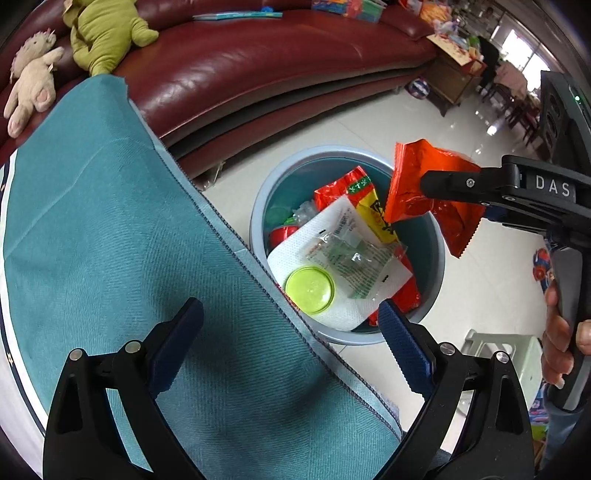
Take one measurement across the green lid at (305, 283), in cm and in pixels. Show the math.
Real size ≈ 5.4 cm
Edge pixels: (293, 271), (329, 306)
Size in the image = sqrt((329 - 293)^2 + (306 - 271)^2) = 50 px
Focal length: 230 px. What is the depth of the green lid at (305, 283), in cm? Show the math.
Distance from the camera = focal length * real size / size in the image = 230 * 5.4 / 50 = 24.8 cm
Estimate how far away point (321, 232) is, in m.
0.250
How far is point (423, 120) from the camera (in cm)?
111.0
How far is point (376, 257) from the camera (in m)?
0.236
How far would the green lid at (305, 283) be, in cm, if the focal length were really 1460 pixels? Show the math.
Distance from the camera = focal length * real size / size in the image = 1460 * 5.4 / 50 = 157.7 cm
